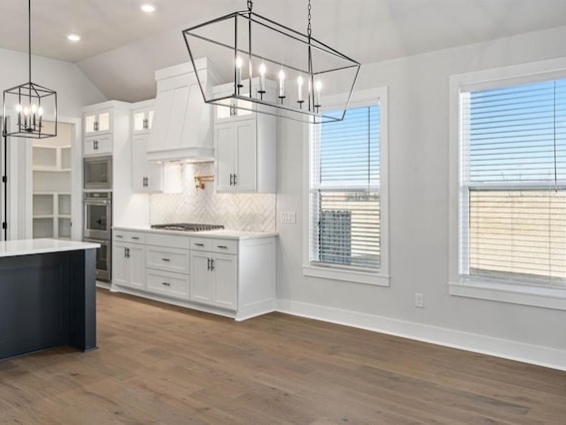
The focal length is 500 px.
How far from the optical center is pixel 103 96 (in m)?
7.46

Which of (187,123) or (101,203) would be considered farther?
(101,203)

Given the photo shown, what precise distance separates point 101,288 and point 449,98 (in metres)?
5.20

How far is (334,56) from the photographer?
490 cm

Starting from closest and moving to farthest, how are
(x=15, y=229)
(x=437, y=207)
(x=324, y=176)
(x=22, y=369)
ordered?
(x=22, y=369), (x=437, y=207), (x=324, y=176), (x=15, y=229)

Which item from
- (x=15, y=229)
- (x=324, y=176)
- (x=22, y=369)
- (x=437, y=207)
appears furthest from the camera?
(x=15, y=229)

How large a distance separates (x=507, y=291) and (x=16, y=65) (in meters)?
6.34

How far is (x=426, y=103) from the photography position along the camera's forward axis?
177 inches

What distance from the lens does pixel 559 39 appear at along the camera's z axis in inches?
149

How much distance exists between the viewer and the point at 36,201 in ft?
26.6

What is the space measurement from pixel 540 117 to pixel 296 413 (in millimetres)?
2909

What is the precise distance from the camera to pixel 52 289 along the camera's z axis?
4.28 metres

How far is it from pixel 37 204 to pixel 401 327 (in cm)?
621

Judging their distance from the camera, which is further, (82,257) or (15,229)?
(15,229)

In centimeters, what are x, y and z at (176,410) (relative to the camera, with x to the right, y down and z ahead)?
(-65, 121, 306)

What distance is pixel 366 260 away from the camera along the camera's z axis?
197 inches

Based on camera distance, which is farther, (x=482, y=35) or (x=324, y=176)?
(x=324, y=176)

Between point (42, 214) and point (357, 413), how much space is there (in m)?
6.58

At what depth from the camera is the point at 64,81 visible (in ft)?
23.0

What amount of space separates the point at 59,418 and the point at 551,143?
3.94 meters

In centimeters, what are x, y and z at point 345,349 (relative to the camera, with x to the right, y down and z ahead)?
(53, 117, 427)

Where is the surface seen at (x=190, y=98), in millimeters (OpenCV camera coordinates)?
(-1076, -1332, 5848)

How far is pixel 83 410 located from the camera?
3.04m
